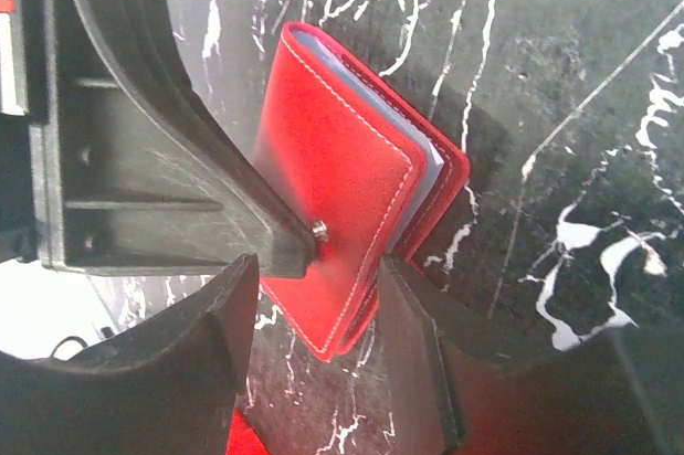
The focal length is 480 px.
After applying np.flipud to the image, which would appear higher, the credit cards at pixel <430, 159> or the snap button at pixel <318, 230>?
A: the snap button
B: the credit cards
A
If the picture loses rows of pixels from its bottom, does the credit cards at pixel <430, 159> outlast the snap button at pixel <318, 230>?
A: yes
B: no
A
If this photo were mirrored left-to-right, would the credit cards at pixel <430, 159> then appear to the right of the snap button at pixel <318, 230>?
A: no
B: yes
A
Sweeping your eyes across this photo in one direction, from which side, left or right, should you start so that the snap button at pixel <318, 230> is seen before the credit cards at pixel <430, 159>?
A: right
B: left
B
